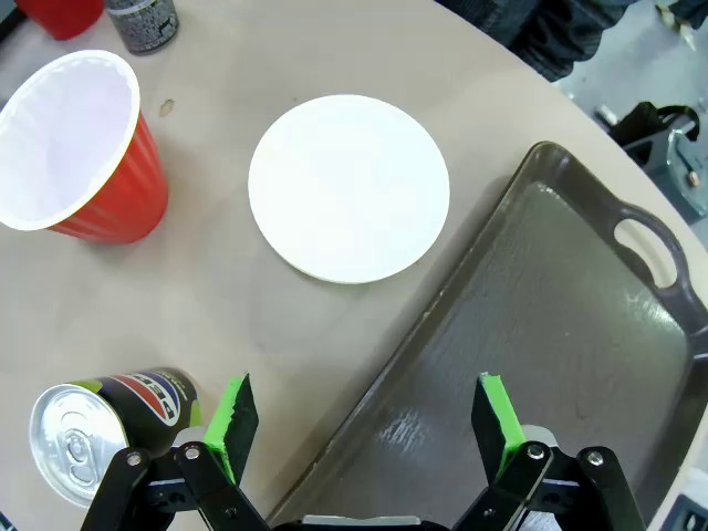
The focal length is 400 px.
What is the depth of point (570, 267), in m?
0.277
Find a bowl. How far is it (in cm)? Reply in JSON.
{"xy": [349, 186], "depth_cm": 21.7}
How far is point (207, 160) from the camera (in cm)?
25.8
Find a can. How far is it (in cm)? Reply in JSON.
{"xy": [105, 433], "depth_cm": 12.0}
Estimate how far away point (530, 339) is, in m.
0.263
